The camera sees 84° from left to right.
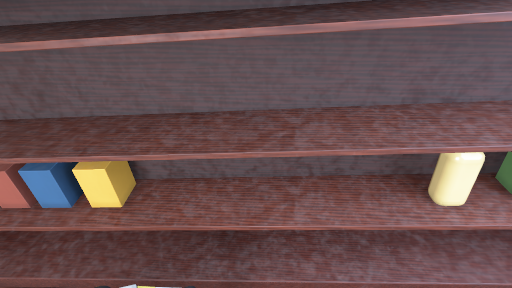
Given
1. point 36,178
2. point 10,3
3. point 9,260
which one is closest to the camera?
point 10,3

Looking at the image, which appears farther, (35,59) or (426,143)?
(35,59)

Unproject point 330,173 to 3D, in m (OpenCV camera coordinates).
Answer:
(0.440, 0.174, 1.687)

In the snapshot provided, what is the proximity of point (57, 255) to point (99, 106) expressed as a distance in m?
1.101

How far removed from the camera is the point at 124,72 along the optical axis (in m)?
1.408

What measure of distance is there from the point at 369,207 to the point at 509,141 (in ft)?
2.079

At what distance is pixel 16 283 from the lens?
178.8cm

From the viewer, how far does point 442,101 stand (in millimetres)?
1400

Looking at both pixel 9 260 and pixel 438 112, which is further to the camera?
pixel 9 260

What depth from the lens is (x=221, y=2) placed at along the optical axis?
1210mm

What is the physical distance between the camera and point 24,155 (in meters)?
1.270

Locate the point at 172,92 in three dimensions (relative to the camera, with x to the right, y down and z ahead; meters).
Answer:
(-0.425, -0.262, 1.454)

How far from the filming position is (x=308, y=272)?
5.422 feet

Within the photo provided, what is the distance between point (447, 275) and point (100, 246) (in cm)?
212.5

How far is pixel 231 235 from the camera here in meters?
1.911

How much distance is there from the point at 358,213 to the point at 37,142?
1598mm

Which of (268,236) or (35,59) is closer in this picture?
(35,59)

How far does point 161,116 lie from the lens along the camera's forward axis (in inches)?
58.95

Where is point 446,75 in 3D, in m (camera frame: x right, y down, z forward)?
(0.886, -0.318, 1.329)

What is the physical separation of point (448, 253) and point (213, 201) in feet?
4.648

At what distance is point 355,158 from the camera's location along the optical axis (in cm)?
161.7

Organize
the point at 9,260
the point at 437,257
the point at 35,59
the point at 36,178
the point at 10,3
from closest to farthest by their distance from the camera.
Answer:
the point at 10,3
the point at 35,59
the point at 36,178
the point at 437,257
the point at 9,260

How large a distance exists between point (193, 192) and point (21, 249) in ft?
4.371
